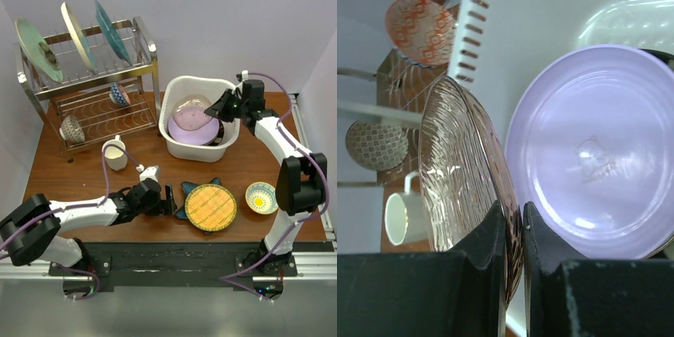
- Estimate how far from the lens the point at (520, 93) is. (Unit: cm)
- 31.6 cm.
- Estimate how far from the lens the point at (633, 180) is. (Unit: cm)
- 22.8 cm.
- How much distance separates the camera from the point at (364, 229)? (Unit: cm)
- 78.2 cm.
- Out of the point at (587, 12) and the point at (632, 91), which is closer in?
- The point at (632, 91).
- In terms of distance to the camera, which is greater: the point at (482, 122) or the point at (515, 12)?
- The point at (515, 12).
